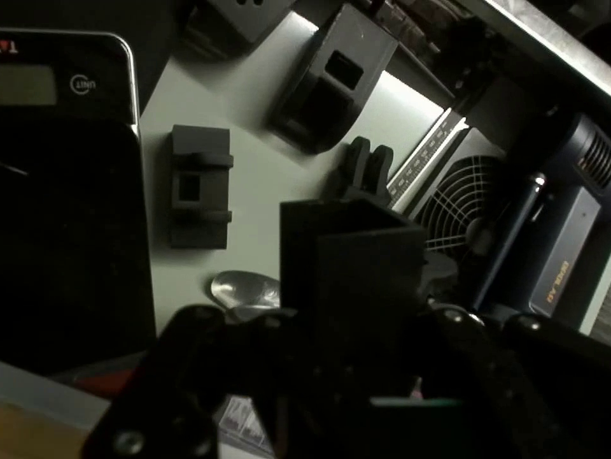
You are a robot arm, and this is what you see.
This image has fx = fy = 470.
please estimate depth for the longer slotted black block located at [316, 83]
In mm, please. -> 293 millimetres.
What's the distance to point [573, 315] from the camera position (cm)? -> Roughly 34.7 centimetres from the viewpoint.
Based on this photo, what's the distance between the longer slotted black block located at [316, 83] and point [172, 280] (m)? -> Best guess: 0.161 metres.
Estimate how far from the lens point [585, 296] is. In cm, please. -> Close to 34.7 centimetres.
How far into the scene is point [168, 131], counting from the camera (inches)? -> Close to 12.2 inches.
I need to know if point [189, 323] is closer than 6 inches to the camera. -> Yes
